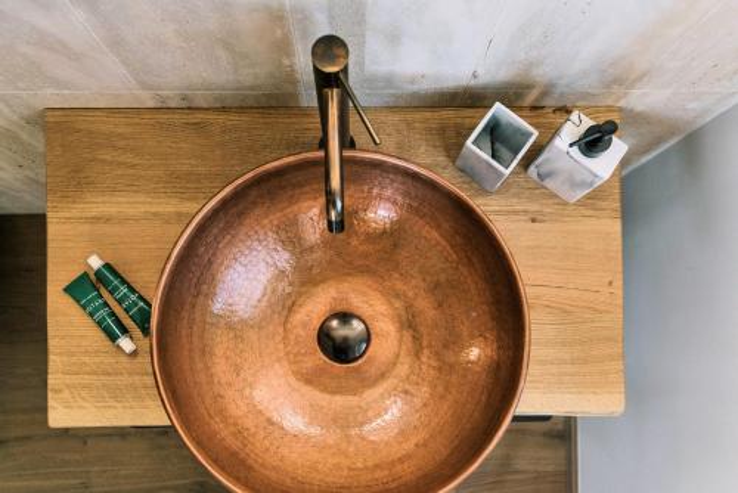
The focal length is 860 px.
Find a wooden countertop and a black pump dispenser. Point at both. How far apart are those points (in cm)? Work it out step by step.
Wooden countertop: pixel (214, 148), depth ≈ 104.5 cm
Black pump dispenser: pixel (597, 139), depth ≈ 95.3 cm
Difference across the image ≈ 43.9 cm
Depth difference = 104.5 - 95.3 = 9.2 cm
Straight-line distance = sqrt(difference across the image^2 + depth difference^2) = sqrt(43.9^2 + 9.2^2) = 44.9 cm
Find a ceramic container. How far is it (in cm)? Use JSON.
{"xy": [495, 146], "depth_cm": 101.2}
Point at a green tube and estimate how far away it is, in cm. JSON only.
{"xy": [123, 292], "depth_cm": 101.2}
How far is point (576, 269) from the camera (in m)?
1.045
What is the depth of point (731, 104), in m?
1.069
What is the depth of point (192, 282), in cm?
92.4
